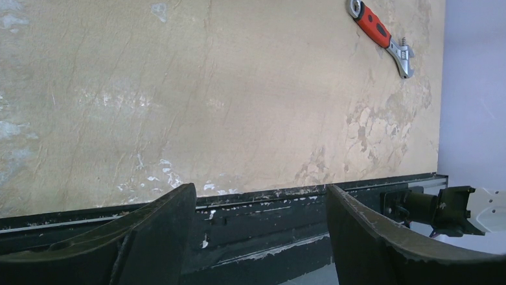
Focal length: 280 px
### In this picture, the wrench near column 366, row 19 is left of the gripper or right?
right

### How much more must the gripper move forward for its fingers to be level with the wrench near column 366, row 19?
395 mm

